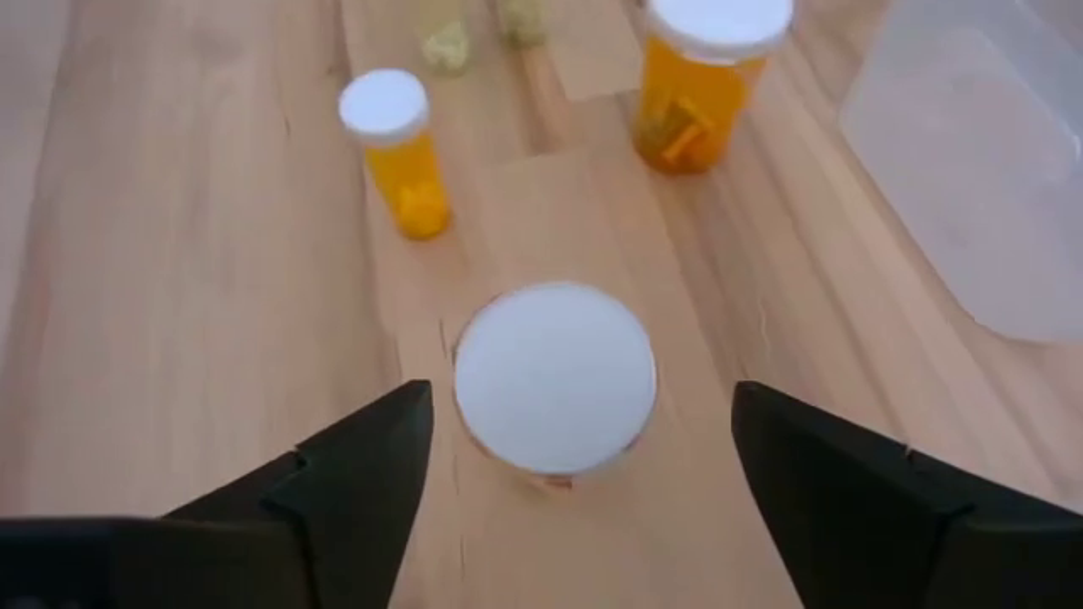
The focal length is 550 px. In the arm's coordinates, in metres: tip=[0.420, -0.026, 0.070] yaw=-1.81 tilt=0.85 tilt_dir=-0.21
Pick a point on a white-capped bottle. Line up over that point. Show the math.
White-capped bottle: pixel (554, 379)
Going straight down, the gripper lands at: (589, 414)
Error right in the image ≈ -0.008 m
Error up in the image ≈ 0.007 m
Image right, in the arm's axes = (cos(yaw), sin(yaw)) = (cos(-1.81), sin(-1.81)) = (-0.237, -0.972)
Image up, in the arm's axes = (-sin(yaw), cos(yaw)) = (0.972, -0.237)
Move = error right × image right + error up × image up = -0.008 × (-0.237, -0.972) + 0.007 × (0.972, -0.237) = (0.009, 0.006) m
New position = tip + move = (0.420, -0.026) + (0.009, 0.006) = (0.429, -0.020) m
Length of the move = √(0.009² + 0.006²) = 0.011 m
Already lined up (within 0.02 m)? 0.011 < 0.02, so yes
